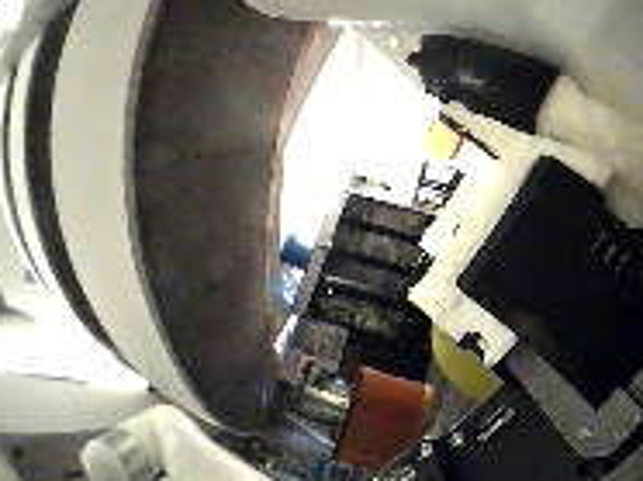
- farther from camera: pixel (164, 216) or pixel (181, 461)?
- pixel (164, 216)
- How do pixel (357, 427) and pixel (381, 243) compare, which is closer to the camera?
- pixel (357, 427)
- What distance separates pixel (167, 216) from the camera (cm)? Don't use digits.
- one hundred sixty-six centimetres
- What distance is pixel (333, 264) from the camera at (cm)? Don't use digits.
- three hundred seventy-eight centimetres
- From the viewpoint of this shot, is pixel (330, 351) under 500 centimetres away?
- yep
